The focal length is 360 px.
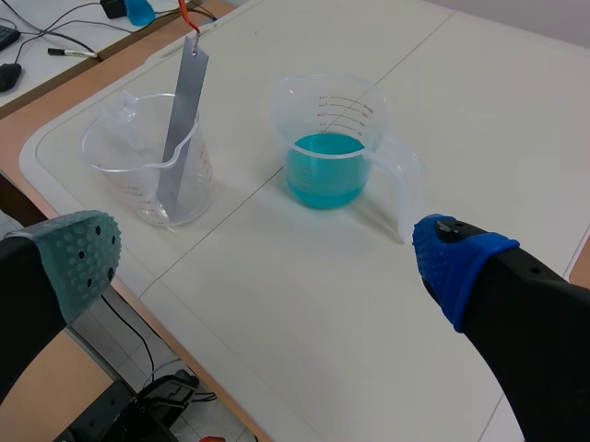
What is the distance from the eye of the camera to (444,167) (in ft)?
1.141

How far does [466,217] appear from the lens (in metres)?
0.316

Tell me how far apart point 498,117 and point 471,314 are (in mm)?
358

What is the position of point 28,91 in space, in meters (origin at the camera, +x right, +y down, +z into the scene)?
(-0.615, -0.288, 0.802)

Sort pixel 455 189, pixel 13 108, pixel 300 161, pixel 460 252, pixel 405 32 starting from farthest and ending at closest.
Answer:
pixel 13 108, pixel 405 32, pixel 455 189, pixel 300 161, pixel 460 252

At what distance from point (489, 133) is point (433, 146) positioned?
6.2 cm

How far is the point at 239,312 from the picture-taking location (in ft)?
0.925

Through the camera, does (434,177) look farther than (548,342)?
Yes

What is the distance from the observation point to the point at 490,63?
0.428 meters

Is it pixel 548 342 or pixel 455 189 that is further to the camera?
pixel 455 189

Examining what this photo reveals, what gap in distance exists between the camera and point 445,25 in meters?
0.478

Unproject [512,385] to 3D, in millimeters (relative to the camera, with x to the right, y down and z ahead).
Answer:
(46, 36, 78)

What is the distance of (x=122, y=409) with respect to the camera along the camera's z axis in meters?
0.400

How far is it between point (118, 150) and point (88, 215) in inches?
9.40

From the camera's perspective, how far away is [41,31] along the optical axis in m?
0.934

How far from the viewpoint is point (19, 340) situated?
7.9 cm

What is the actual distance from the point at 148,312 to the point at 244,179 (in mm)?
149
